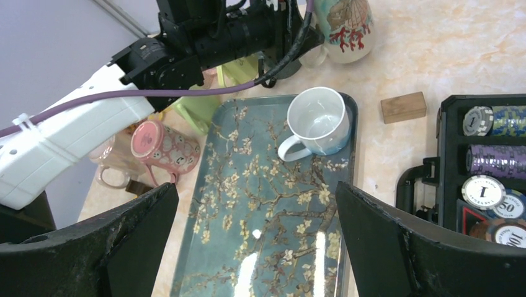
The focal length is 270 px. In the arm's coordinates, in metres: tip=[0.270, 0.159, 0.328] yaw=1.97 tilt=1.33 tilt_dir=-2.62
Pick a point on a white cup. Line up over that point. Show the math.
White cup: at (316, 120)
Where the gripper would land: (349, 241)
Error right in the image ≈ -0.027 m
Error up in the image ≈ 0.204 m
Image right, in the arm's axes = (cos(yaw), sin(yaw)) = (cos(1.97), sin(1.97)) = (-0.389, 0.921)
Image up, in the arm's axes = (-sin(yaw), cos(yaw)) = (-0.921, -0.389)
Move = error right × image right + error up × image up = -0.027 × (-0.389, 0.921) + 0.204 × (-0.921, -0.389) = (-0.177, -0.104) m
New position = tip + move = (0.270, 0.159) + (-0.177, -0.104) = (0.093, 0.055) m
Length of the move = √((-0.177)² + (-0.104)²) = 0.205 m
Lined up already (within 0.02 m)? 0.205 ≥ 0.02, so no
